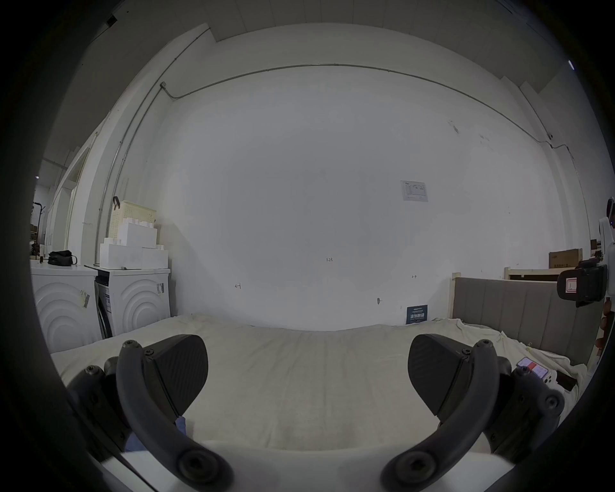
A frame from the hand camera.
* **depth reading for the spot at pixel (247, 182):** 50.7 in.
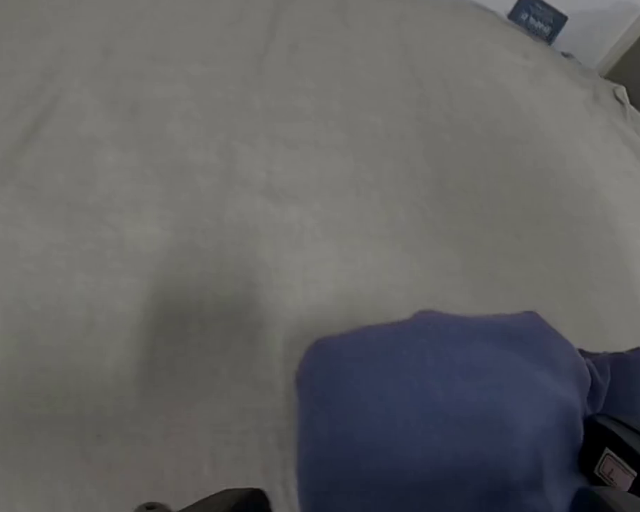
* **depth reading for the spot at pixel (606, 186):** 15.3 in.
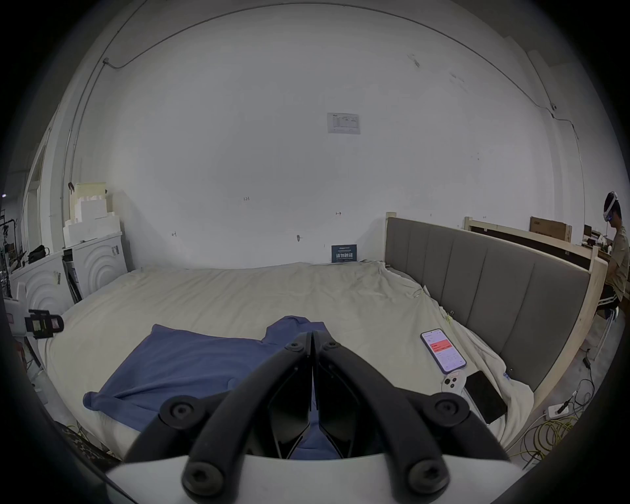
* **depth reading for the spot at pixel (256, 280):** 38.1 in.
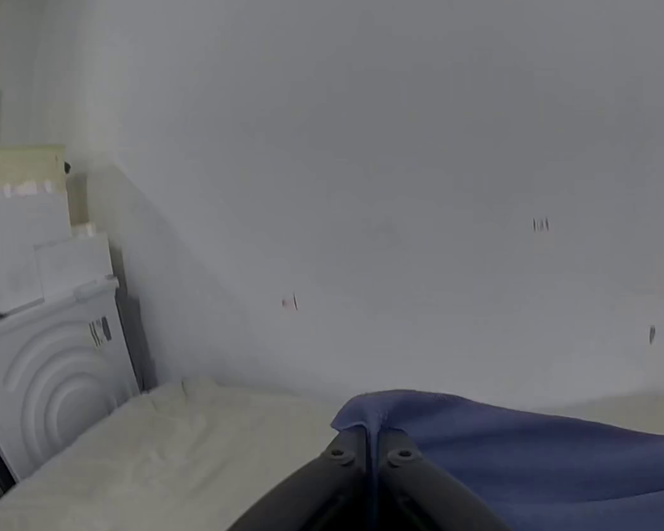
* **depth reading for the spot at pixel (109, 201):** 45.8 in.
